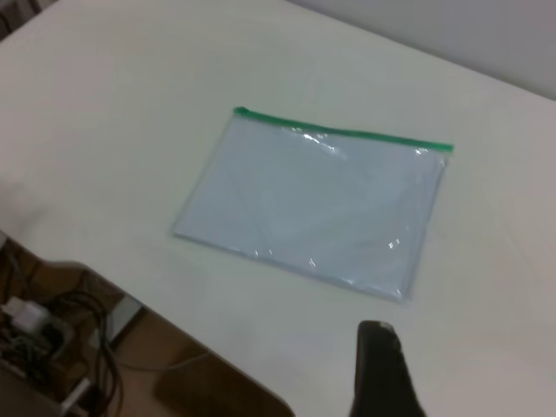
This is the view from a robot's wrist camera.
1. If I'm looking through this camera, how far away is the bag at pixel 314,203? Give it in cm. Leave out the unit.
69
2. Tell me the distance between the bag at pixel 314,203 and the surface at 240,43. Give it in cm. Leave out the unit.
34
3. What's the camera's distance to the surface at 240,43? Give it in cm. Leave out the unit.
87
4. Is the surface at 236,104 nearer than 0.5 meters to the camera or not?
No.
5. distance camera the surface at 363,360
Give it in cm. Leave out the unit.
11
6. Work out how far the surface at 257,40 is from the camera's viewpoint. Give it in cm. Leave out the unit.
87
